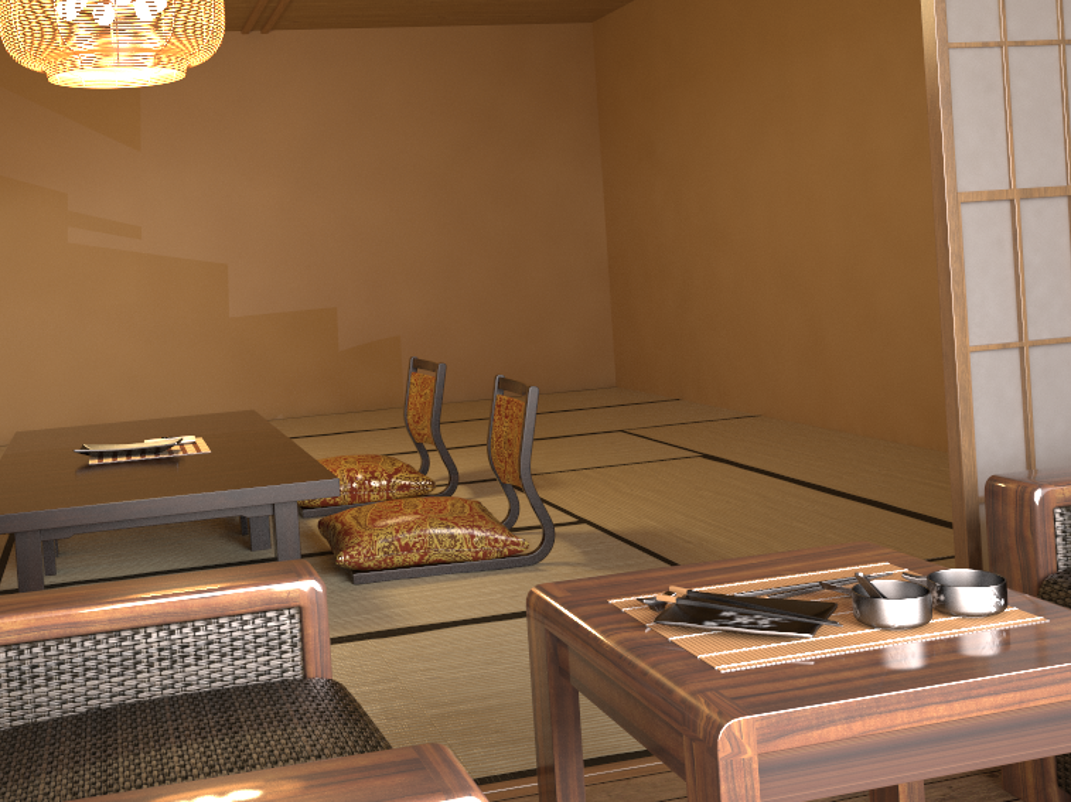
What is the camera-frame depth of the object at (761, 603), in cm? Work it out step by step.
Edges: (665, 592), (831, 615)
Real span parallel to the image plane: about 19.5 cm
Span in pixels = sqrt((831 - 665)^2 + (615 - 592)^2) = 168 px
Focal length: about 1250 px
Depth = focal length * real span / span in pixels = 1250 * 19.5 / 168 = 145.1 cm
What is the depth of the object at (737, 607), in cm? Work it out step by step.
Edges: (658, 596), (831, 614)
Real span parallel to the image plane: about 20.0 cm
Span in pixels = sqrt((831 - 658)^2 + (614 - 596)^2) = 174 px
Depth = focal length * real span / span in pixels = 1250 * 20.0 / 174 = 143.7 cm
